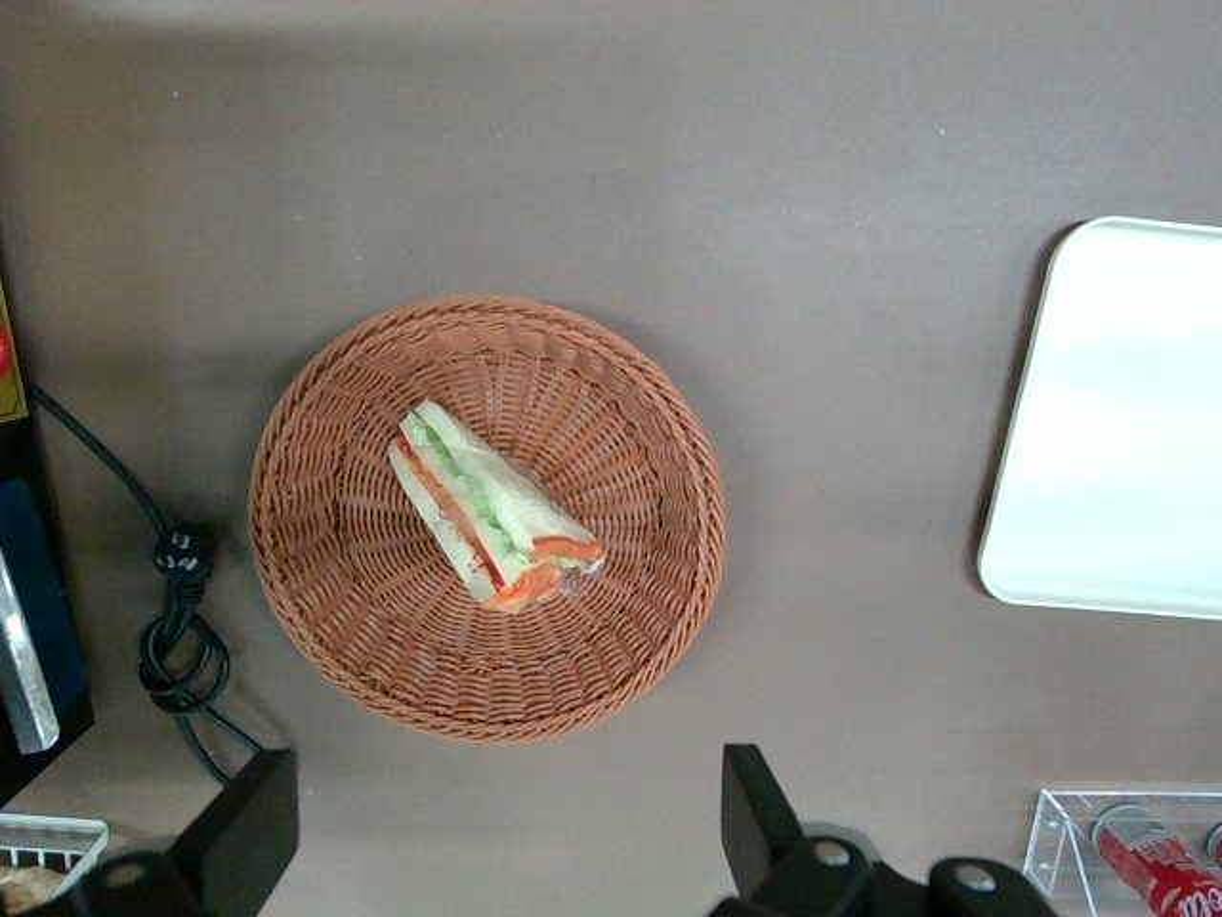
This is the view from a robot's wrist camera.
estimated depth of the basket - 0.46 m
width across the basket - 0.29 m
